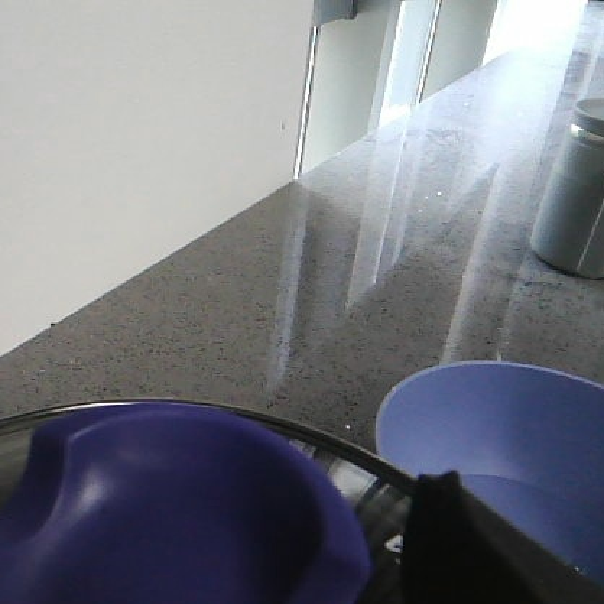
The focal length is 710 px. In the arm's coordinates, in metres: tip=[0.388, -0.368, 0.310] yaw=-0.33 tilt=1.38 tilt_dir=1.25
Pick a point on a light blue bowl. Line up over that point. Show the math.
Light blue bowl: pixel (551, 447)
Going straight down, the gripper lands at: (194, 520)
Gap right in the image: about 0.184 m
Gap up in the image: about 0.194 m
Image right, in the arm's axes = (cos(yaw), sin(yaw)) = (cos(-0.33), sin(-0.33)) = (0.946, -0.324)
Image up, in the arm's axes = (-sin(yaw), cos(yaw)) = (0.324, 0.946)
Move = gap right * image right + gap up * image up = 0.184 * (0.946, -0.324) + 0.194 * (0.324, 0.946) = (0.237, 0.124) m
Goal = tip + move = (0.388, -0.368) + (0.237, 0.124) = (0.625, -0.244) m
Distance to move = sqrt(0.237^2 + 0.124^2) = 0.267 m
Lined up before moving (within 0.02 m)? 0.267 >= 0.02, so no
